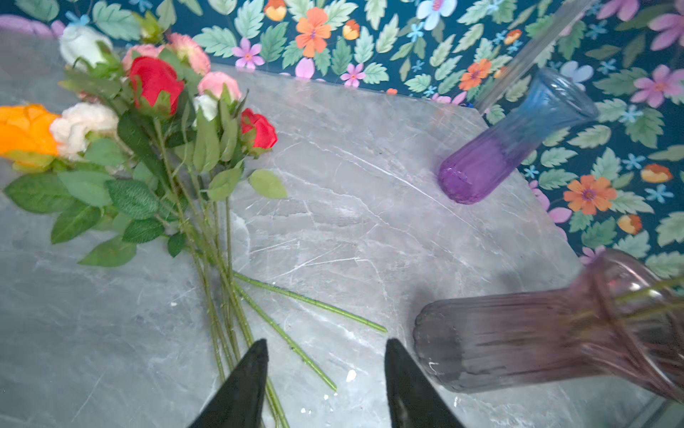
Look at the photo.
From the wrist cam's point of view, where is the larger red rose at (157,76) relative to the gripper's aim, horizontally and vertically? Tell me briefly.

Needs 0.195 m left and 0.098 m up to point at the larger red rose at (157,76).

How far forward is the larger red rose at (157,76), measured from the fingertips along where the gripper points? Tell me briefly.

0.245 m or so.

